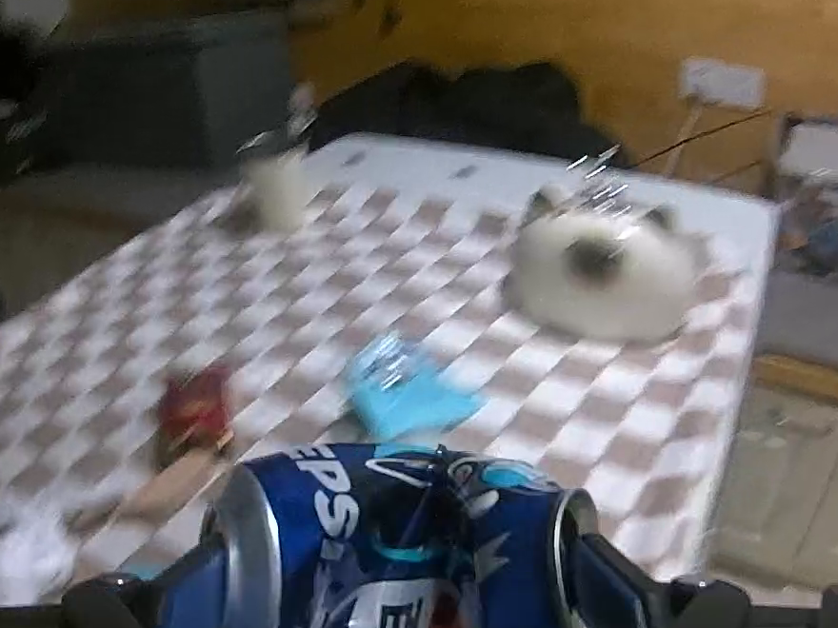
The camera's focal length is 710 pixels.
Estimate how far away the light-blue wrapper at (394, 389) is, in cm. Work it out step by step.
True size ≈ 8.2 cm
Edge pixels: (354, 356), (441, 429)
Size in the image = √((441 − 354)² + (429 − 356)²) = 114 px
Distance from the camera = focal length × true size ÷ size in the image = 710 × 8.2 ÷ 114 = 51.1 cm
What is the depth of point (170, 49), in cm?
148.7
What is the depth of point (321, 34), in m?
1.693
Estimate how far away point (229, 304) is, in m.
0.710
